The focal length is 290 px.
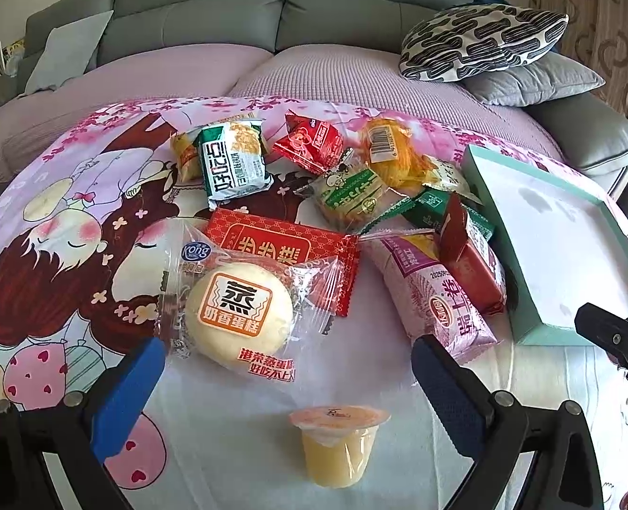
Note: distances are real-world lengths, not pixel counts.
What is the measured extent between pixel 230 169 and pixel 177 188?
6.2 centimetres

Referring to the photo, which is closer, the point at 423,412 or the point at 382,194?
the point at 423,412

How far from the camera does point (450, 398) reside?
7.7cm

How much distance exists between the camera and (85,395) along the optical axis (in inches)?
2.22

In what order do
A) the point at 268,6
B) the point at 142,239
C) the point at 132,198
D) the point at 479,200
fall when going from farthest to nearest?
the point at 268,6, the point at 479,200, the point at 132,198, the point at 142,239

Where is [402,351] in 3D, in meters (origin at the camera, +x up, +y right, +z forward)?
(-0.059, 0.055, 0.166)

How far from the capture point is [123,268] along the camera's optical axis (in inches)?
7.28

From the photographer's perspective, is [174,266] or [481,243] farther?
[481,243]

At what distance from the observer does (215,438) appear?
123 millimetres

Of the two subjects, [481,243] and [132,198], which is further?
[132,198]

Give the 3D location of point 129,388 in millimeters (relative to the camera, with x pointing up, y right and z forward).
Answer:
(-42, -56, 70)

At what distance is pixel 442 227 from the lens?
7.34 inches

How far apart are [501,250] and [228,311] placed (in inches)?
8.23

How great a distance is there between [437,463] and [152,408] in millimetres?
161

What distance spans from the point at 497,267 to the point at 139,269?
0.852ft

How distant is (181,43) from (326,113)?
817 mm

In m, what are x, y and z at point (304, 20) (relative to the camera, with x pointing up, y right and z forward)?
(0.776, -0.011, 0.738)

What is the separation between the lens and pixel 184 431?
0.122 m

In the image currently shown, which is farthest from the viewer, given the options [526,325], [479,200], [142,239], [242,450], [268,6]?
[268,6]

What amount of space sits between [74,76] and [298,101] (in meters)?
1.043

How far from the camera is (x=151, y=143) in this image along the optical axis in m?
0.275

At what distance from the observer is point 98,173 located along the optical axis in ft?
0.771

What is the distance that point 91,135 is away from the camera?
0.966ft
